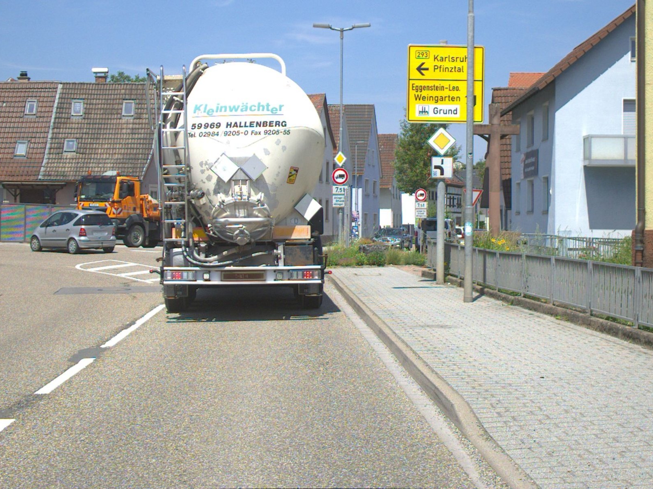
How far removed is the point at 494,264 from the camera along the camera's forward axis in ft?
79.2

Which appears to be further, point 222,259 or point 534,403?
point 222,259

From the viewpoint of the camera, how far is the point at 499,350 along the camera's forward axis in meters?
14.5

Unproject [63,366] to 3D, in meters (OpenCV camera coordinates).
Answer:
(-2.70, 1.25, 14.32)

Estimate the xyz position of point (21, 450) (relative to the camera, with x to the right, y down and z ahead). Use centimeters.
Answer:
(-201, 134, 918)

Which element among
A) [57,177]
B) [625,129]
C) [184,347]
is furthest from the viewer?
[57,177]

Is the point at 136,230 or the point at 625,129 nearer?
the point at 625,129

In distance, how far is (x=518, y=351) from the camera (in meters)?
14.4

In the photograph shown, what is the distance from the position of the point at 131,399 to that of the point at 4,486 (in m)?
3.74

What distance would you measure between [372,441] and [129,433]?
1.75 meters

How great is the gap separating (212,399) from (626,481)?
186 inches

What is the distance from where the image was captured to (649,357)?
13.6 metres

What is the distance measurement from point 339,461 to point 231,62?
1318 centimetres

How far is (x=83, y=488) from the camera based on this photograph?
7.99 meters

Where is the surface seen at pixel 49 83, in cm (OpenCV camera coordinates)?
(-1459, -842, 7356)

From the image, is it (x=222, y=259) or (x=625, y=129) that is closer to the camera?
(x=222, y=259)

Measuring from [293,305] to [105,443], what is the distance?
14.3 metres

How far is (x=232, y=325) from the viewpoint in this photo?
1982 centimetres

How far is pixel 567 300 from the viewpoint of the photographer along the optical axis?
737 inches

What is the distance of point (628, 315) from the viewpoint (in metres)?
15.7

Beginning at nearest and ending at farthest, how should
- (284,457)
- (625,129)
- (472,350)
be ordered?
(284,457)
(472,350)
(625,129)

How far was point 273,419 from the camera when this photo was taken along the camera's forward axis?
10599mm

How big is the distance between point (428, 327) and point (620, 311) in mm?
2579
